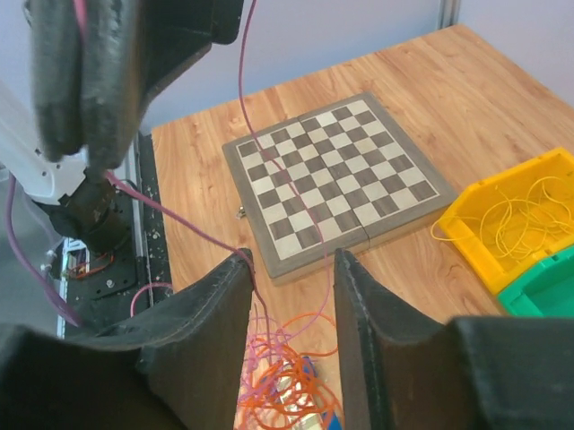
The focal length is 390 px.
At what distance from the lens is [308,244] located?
1.741 ft

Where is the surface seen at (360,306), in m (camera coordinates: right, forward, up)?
(0.017, 0.086, -0.021)

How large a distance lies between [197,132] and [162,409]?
0.740m

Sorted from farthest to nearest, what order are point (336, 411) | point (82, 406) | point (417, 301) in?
point (417, 301)
point (336, 411)
point (82, 406)

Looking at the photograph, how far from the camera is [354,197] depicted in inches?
22.15

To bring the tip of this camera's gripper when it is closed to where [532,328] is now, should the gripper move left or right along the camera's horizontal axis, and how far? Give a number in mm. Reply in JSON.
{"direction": "right", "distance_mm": 20}

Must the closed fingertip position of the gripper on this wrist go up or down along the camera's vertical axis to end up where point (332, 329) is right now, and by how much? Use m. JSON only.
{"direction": "down", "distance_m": 0.126}

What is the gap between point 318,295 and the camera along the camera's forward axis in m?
0.510

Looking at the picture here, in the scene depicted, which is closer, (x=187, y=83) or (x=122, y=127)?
(x=122, y=127)

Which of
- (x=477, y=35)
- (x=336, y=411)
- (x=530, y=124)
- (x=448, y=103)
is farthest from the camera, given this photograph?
(x=477, y=35)

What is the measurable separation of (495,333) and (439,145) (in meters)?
0.647

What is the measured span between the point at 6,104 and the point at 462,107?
65.9 cm

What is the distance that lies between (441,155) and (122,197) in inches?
21.32

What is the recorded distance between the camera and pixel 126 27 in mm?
62

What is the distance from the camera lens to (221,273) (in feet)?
0.374

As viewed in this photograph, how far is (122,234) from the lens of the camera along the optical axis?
610 millimetres

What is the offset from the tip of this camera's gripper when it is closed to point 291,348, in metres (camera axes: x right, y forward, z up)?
(0.005, 0.327, -0.147)

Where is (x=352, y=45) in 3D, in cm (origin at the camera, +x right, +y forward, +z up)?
(14.3, 83.1, 37.2)

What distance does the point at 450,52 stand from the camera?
76.4cm

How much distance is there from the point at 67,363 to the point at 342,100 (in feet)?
2.315

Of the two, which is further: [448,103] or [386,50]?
[386,50]

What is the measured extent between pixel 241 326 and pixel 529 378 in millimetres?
101

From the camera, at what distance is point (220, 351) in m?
0.096

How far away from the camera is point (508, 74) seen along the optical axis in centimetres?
69.2

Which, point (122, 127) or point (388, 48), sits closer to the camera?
point (122, 127)

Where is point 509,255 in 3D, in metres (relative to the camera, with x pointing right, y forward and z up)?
(0.288, 0.482, -0.053)

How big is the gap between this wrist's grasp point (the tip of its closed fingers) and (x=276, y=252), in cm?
38.5
